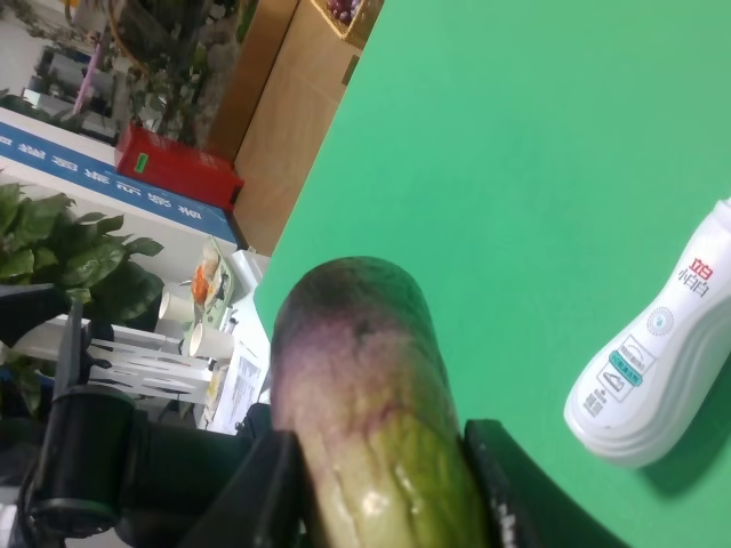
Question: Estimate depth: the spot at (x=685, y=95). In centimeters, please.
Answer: ~34.7cm

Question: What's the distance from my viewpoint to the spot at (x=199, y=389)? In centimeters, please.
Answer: ~146.6cm

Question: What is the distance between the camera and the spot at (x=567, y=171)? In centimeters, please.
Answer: ~40.1cm

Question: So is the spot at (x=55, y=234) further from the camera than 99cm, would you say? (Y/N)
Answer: Y

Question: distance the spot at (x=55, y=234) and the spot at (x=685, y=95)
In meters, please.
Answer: ~2.239m

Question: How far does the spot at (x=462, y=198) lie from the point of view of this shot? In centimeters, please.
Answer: ~48.1cm

